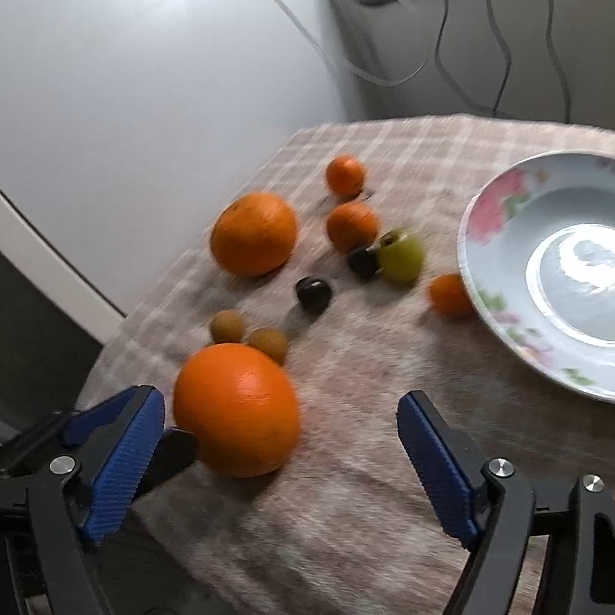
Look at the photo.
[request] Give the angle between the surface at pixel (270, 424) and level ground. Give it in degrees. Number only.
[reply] 64
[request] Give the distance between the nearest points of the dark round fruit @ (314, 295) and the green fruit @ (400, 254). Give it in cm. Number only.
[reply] 3.5
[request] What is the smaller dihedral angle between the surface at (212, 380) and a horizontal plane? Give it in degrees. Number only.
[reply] 13
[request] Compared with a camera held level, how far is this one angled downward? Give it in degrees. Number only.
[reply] 43
